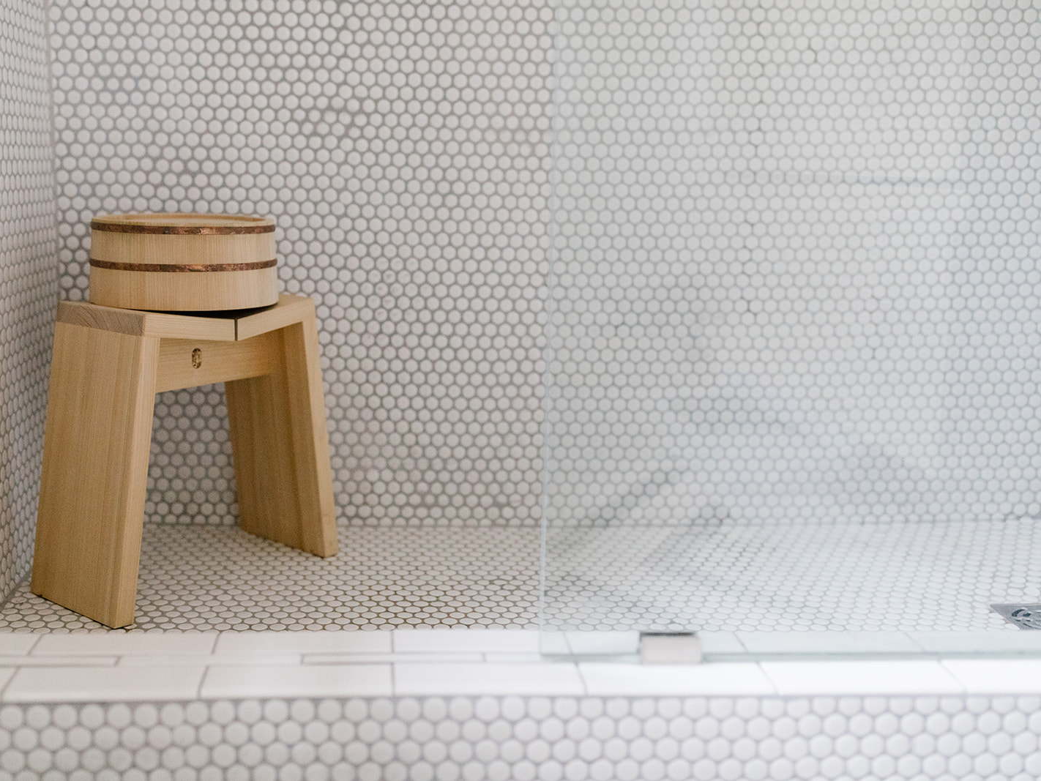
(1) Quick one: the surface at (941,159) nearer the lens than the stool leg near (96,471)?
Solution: Yes.
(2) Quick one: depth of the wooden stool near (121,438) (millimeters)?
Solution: 1813
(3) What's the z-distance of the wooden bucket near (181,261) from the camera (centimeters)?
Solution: 185
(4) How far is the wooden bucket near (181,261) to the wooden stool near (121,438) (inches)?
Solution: 8
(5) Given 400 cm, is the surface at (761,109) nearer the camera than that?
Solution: Yes.
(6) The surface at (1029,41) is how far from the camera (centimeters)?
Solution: 155
